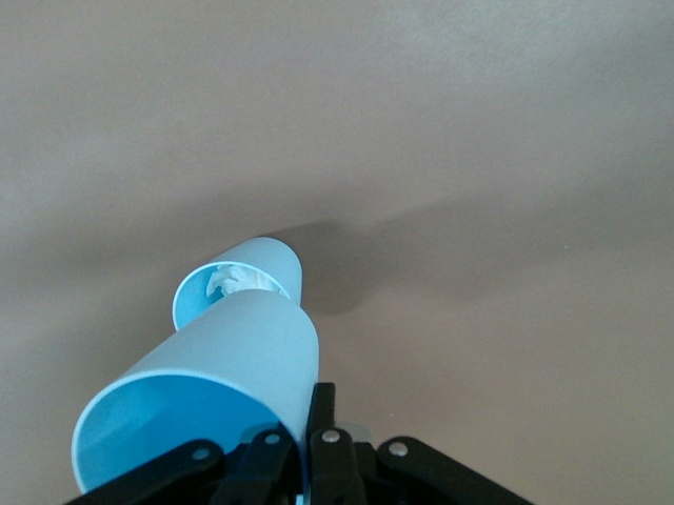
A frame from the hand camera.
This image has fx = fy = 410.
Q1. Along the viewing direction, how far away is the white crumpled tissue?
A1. 26.6cm.

